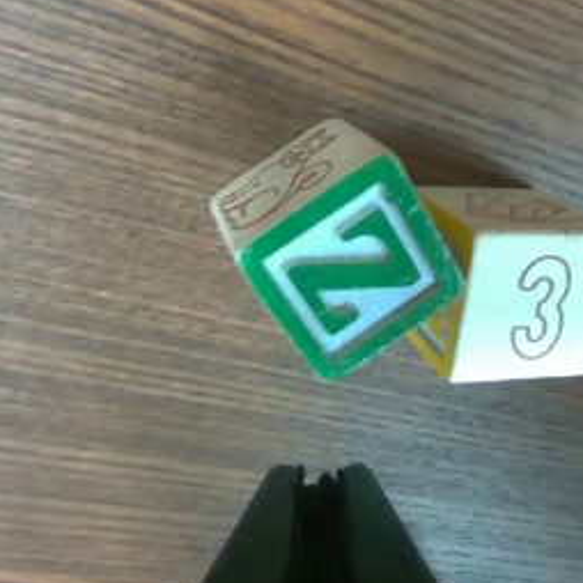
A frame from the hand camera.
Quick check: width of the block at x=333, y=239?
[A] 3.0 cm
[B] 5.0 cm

[A]

